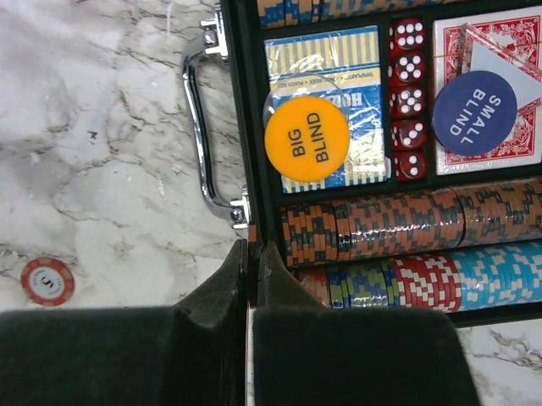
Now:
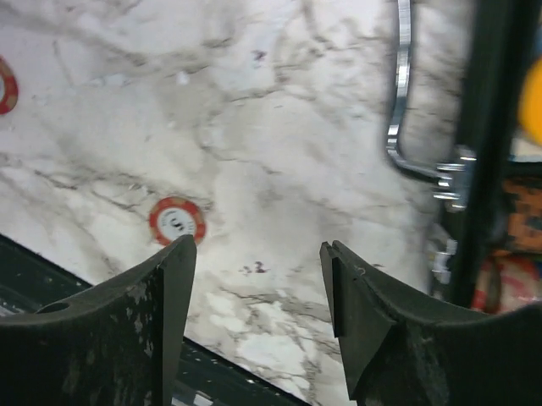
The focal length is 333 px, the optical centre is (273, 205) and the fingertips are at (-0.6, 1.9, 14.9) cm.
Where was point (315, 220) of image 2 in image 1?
[166, 262]
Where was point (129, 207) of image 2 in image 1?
[3, 272]
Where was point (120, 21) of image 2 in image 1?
out of view
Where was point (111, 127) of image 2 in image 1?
out of view
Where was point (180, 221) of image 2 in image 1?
[49, 279]
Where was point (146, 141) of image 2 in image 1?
[11, 212]
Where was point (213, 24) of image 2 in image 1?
[53, 115]
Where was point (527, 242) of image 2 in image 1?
[300, 255]
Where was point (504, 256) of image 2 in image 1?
[300, 270]
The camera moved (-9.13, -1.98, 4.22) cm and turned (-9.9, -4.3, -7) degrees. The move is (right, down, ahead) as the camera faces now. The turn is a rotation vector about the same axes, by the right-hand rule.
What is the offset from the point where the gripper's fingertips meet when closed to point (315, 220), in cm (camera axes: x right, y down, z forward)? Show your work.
Match in image 1: (166, 262)
Lens distortion: small
Without the rotation = (166, 262) rotated by (9.9, 4.3, 7) degrees = (192, 192)
Disparity in x = 192 − 315 = -123 px
Pixels from centre = 192 − 273 = -81 px
Depth = (focal length × move right − pixels from centre × move ahead) ÷ disparity = (333 × (-9.13) − (-81) × 4.22) ÷ (-123) = (-3040.29 − (-341.82)) ÷ (-123) = -2698.47 ÷ (-123) = 21.9 cm
Right of the camera = (x − centre x) × depth ÷ focal length = (315 − 273) × 21.9 ÷ 333 = 2.8 cm
Down from the camera = (y − centre y) × depth ÷ focal length = (220 − 205) × 21.9 ÷ 333 = 1.0 cm
Offset = (right, down, depth) − fingertips = (2.8, 1.0, 21.9) − (-0.6, 1.9, 14.9) = (3.4, -0.9, 7.0) cm
Would the fingertips close on that exact spot? no
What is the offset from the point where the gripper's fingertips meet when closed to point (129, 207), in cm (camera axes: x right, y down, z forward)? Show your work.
Match in image 1: (3, 272)
Lens distortion: small
Without the rotation = (3, 272) rotated by (9.9, 4.3, 7) degrees = (42, 182)
Disparity in x = 42 − 129 = -87 px
Pixels from centre = 42 − 273 = -231 px
Depth = (focal length × move right − pixels from centre × move ahead) ÷ disparity = (333 × (-9.13) − (-231) × 4.22) ÷ (-87) = (-3040.29 − (-974.82)) ÷ (-87) = -2065.47 ÷ (-87) = 23.7 cm
Right of the camera = (x − centre x) × depth ÷ focal length = (129 − 273) × 23.7 ÷ 333 = -10.2 cm
Down from the camera = (y − centre y) × depth ÷ focal length = (207 − 205) × 23.7 ÷ 333 = 0.1 cm
Offset = (right, down, depth) − fingertips = (-10.2, 0.1, 23.7) − (-0.6, 1.9, 14.9) = (-9.6, -1.8, 8.8) cm
Would the fingertips close on that exact spot? no
